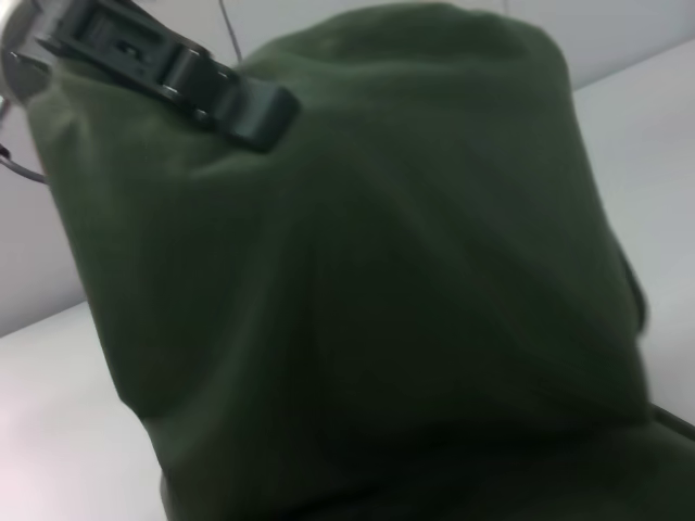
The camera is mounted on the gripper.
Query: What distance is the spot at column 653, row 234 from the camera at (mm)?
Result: 498 mm
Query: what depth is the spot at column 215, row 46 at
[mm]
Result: 760 mm
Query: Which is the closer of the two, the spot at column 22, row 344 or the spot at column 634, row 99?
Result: the spot at column 22, row 344
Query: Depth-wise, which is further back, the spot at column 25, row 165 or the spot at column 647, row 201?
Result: the spot at column 25, row 165
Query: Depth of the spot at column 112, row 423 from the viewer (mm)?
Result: 496 mm
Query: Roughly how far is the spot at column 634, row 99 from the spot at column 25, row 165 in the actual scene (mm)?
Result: 738 mm
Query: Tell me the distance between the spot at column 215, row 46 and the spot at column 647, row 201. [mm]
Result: 495 mm
